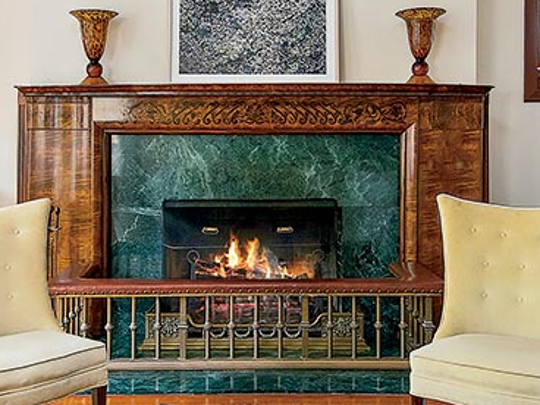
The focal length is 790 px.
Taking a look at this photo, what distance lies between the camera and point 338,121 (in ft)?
16.0

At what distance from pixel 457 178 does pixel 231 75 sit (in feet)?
5.03

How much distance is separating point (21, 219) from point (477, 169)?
2.91 m

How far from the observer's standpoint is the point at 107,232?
4.97m

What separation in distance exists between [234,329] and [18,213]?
1.58 meters

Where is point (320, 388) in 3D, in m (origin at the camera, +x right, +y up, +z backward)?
(0.25, -0.93, -3.93)

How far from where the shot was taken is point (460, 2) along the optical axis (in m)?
5.07

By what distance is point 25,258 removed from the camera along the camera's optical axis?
3.03 m

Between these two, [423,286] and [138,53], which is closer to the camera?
[423,286]

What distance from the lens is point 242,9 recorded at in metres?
5.04

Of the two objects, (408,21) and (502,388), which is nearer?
(502,388)

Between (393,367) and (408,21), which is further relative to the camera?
(408,21)

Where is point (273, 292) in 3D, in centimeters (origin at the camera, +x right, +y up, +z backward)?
(2, -45, -395)

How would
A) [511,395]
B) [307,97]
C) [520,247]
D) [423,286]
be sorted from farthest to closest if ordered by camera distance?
[307,97]
[423,286]
[520,247]
[511,395]

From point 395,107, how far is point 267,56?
0.86 meters

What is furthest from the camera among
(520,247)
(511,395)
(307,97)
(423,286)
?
(307,97)

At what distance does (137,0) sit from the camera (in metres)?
5.03

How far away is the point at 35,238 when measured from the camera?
3.07 metres

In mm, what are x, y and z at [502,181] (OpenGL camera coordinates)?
(1573, 140, -5445)

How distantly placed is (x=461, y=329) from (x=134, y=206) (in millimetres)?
2581

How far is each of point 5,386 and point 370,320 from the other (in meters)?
2.79

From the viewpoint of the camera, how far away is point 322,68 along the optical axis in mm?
5023

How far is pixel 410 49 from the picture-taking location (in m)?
5.04
